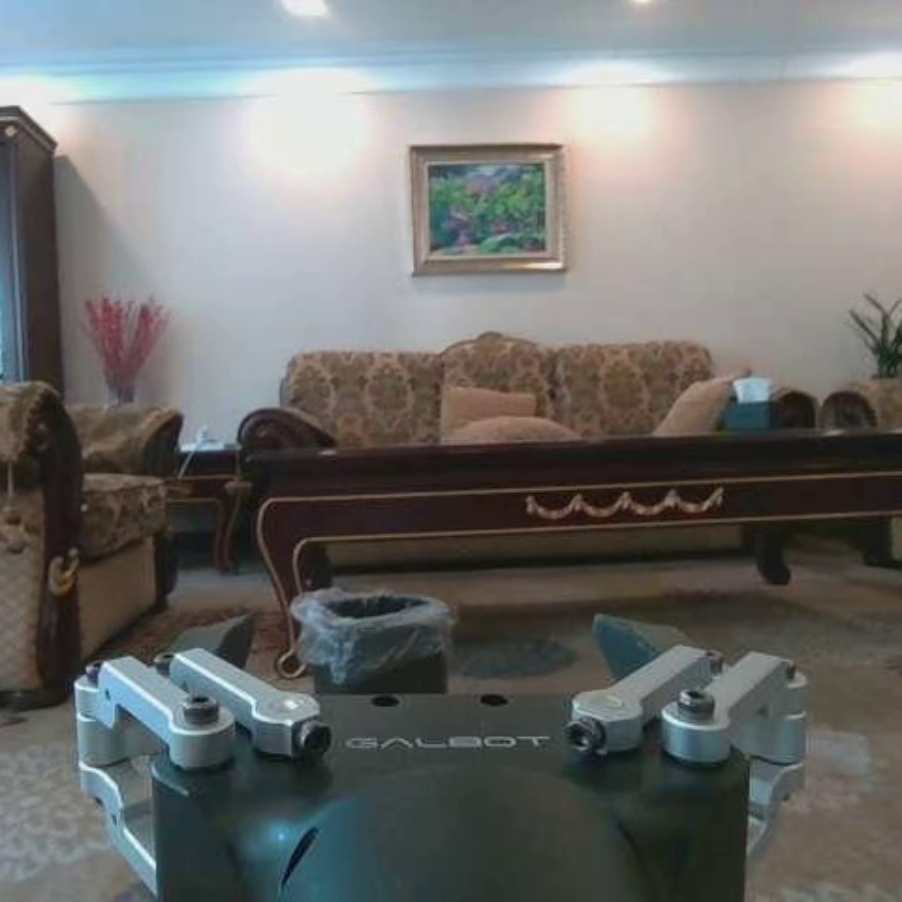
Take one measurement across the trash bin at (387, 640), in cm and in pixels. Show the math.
Actual span ≈ 23.3 cm
Edges: (299, 640), (450, 640)
Span in pixels = 450 − 299 = 151 px
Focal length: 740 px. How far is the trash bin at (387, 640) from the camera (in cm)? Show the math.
Depth = focal length × actual span / span in pixels = 740 × 23.3 / 151 = 114.2 cm
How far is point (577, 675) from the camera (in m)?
1.624
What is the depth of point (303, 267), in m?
3.849
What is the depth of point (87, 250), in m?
3.818
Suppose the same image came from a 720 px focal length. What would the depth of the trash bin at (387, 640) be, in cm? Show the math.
Depth = focal length × actual span / span in pixels = 720 × 23.3 / 151 = 111.1 cm
